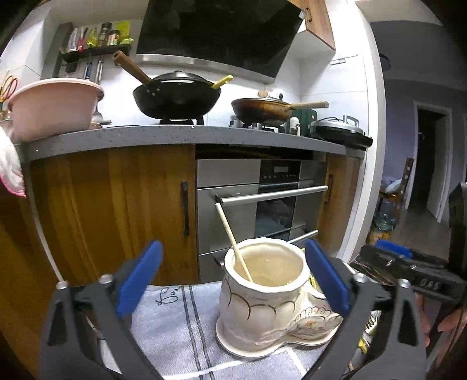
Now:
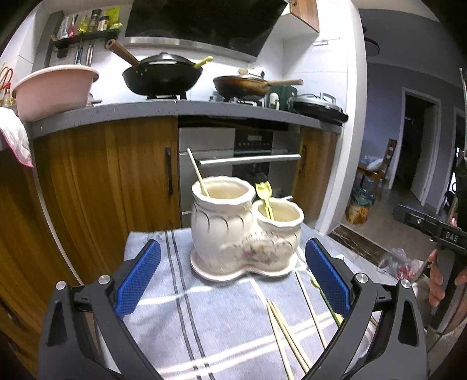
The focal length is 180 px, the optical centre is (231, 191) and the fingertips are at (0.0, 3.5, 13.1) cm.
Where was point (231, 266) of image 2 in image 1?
[268, 342]
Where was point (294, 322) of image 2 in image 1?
out of view
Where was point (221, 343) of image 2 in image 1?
out of view
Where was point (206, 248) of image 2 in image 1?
[242, 331]
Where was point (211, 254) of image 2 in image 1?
[248, 336]
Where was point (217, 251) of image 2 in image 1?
[257, 337]
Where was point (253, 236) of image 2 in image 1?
[302, 314]
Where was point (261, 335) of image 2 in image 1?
out of view
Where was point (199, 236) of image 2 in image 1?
[233, 319]
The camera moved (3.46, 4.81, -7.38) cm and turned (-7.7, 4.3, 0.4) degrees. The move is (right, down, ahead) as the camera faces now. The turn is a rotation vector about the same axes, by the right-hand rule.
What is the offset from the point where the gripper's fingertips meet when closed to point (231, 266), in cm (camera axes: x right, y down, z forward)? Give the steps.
Match in image 1: (268, 342)
Lens distortion: too large to triangulate
Estimated depth ≈ 25.7 cm
Right of the camera ≈ 0.0 cm
Down from the camera ≈ 11.3 cm
Offset = (right, down, depth) − fingertips = (0.0, 11.3, 25.7) − (0.0, 3.5, 13.1) = (0.0, 7.8, 12.6) cm
If I closed now, would that point be between the fingertips? no
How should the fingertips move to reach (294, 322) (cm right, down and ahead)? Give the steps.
Match in image 1: out of view, so can't triangulate
Estimated depth ≈ 20.1 cm
Right of the camera ≈ 9.3 cm
Down from the camera ≈ 19.1 cm
Offset = (right, down, depth) − fingertips = (9.3, 19.1, 20.1) − (0.0, 3.5, 13.1) = (9.3, 15.6, 7.0) cm
If I closed now, would that point be between the fingertips? no
